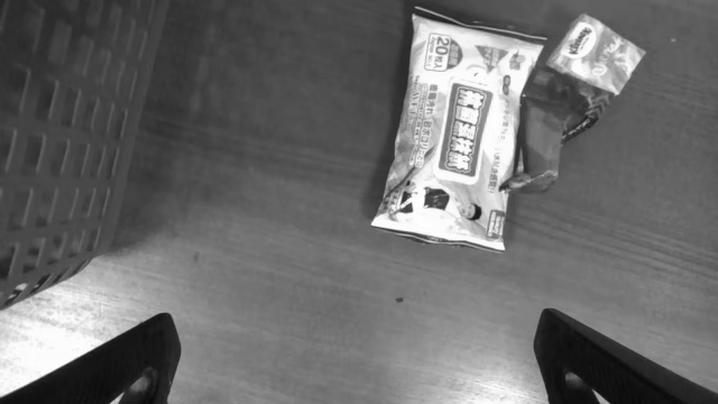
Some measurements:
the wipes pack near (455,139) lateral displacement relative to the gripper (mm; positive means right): 91
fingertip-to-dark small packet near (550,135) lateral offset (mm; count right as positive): 187
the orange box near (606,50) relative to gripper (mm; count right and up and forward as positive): 244, 50, 318
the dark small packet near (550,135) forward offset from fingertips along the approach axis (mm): 279
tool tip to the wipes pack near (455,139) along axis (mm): 269
